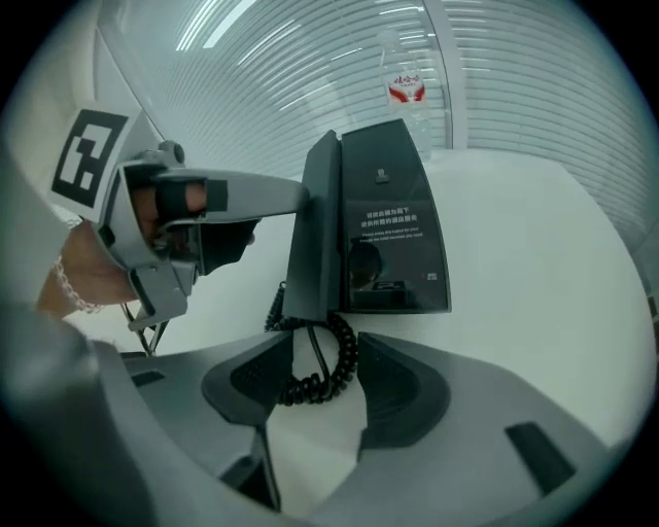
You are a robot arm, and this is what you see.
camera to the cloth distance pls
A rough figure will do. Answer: cloth not found
